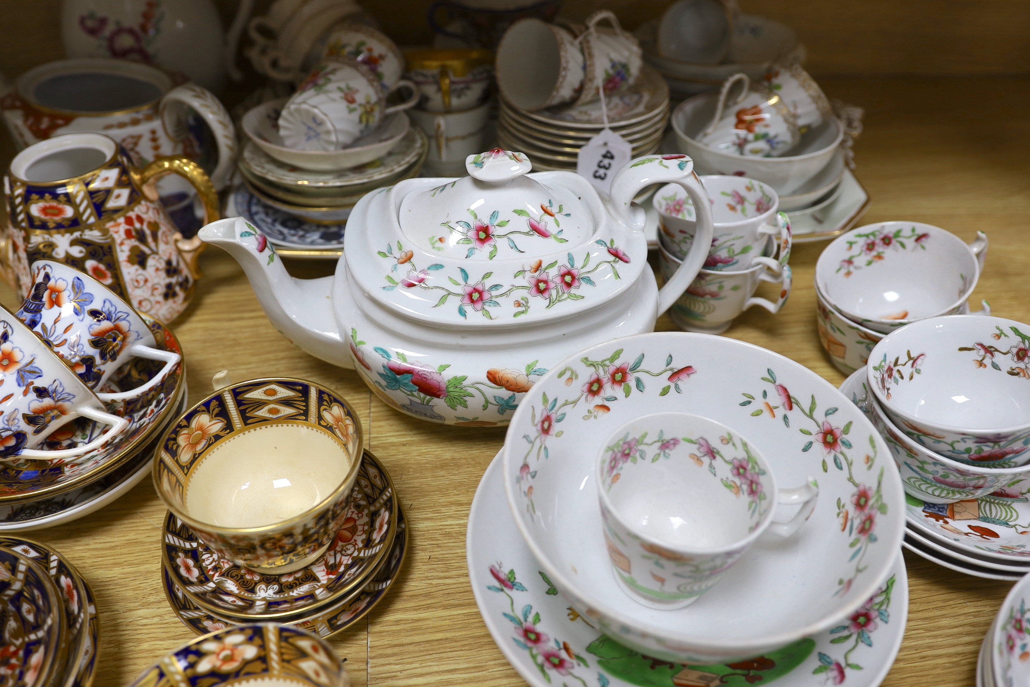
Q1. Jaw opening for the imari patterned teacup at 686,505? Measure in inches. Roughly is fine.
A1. about 4 in

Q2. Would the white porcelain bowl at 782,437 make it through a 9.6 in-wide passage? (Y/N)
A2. Y

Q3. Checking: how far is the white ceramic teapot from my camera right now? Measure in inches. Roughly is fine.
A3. about 18 in

